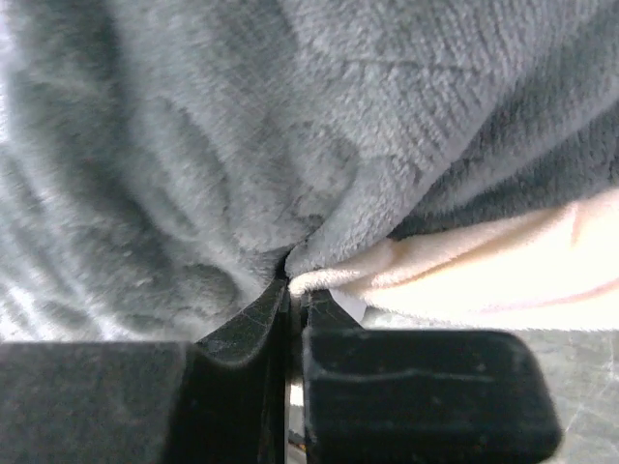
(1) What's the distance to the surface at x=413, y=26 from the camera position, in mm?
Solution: 115 mm
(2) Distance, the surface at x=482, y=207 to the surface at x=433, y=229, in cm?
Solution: 2.0 cm
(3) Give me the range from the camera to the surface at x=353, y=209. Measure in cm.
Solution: 14.2 cm
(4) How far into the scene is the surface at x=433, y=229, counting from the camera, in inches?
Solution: 6.1 in
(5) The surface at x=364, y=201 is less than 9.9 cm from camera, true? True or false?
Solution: false
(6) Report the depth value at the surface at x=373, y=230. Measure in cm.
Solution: 14.1 cm
